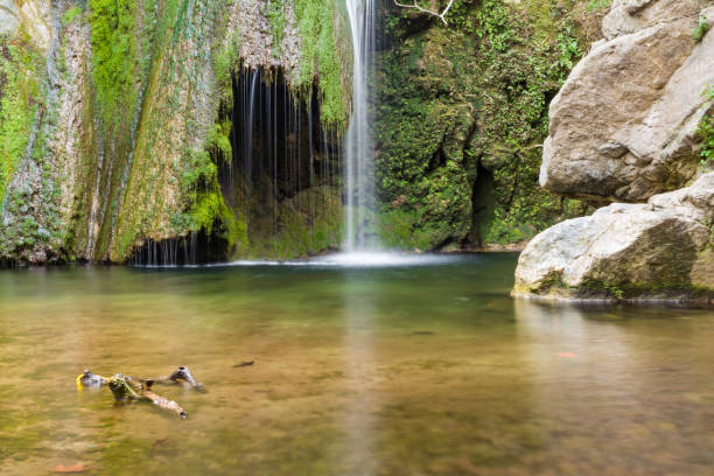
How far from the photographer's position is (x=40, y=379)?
322 cm

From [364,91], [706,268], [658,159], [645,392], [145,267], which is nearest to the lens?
[645,392]

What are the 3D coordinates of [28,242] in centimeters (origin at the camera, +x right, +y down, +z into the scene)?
(-667, 8, 1120)

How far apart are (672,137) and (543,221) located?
24.2ft

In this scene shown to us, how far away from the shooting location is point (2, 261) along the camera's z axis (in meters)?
11.1

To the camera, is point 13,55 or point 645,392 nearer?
point 645,392

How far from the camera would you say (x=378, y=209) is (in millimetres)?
13906

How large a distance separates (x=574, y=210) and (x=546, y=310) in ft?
31.4

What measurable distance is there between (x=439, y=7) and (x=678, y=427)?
44.5ft

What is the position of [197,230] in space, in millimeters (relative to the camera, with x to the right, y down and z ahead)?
(-3021, -144, 10469)

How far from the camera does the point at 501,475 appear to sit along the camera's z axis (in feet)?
6.54

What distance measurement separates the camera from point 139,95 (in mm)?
11938

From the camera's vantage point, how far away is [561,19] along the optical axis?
1415 cm

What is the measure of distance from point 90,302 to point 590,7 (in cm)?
1239

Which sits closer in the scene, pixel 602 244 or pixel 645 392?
pixel 645 392

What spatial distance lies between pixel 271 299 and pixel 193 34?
671 centimetres

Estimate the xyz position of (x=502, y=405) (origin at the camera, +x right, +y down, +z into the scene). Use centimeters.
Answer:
(71, 81, 268)

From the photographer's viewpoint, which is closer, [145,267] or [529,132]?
[145,267]

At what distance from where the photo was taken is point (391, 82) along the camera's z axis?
561 inches

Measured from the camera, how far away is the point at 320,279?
845cm

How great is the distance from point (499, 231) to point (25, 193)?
10.9 m

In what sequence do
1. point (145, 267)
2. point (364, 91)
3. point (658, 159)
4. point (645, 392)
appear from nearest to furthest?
point (645, 392) → point (658, 159) → point (145, 267) → point (364, 91)

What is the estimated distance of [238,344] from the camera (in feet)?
13.4
